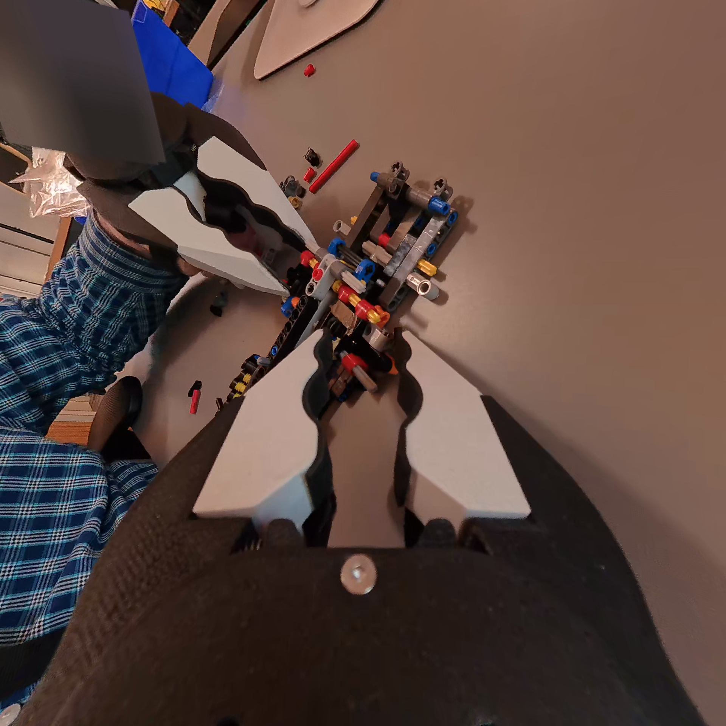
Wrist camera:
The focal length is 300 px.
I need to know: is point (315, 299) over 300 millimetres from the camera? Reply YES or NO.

NO

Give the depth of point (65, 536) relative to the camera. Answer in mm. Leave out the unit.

247

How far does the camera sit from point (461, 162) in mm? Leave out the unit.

149

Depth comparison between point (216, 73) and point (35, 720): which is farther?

point (216, 73)

